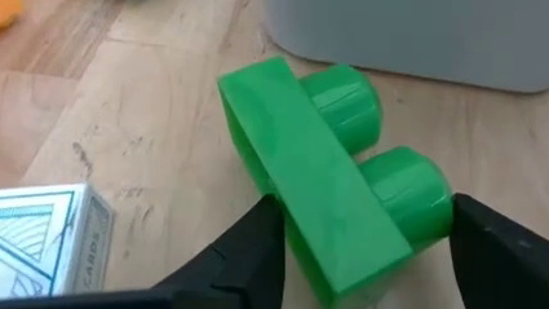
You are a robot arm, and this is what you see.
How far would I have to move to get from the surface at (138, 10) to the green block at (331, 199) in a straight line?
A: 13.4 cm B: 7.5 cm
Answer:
A: 13.4 cm
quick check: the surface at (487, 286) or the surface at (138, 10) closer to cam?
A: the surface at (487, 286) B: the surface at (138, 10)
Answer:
A: the surface at (487, 286)
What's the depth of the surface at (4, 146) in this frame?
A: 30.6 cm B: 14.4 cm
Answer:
B: 14.4 cm
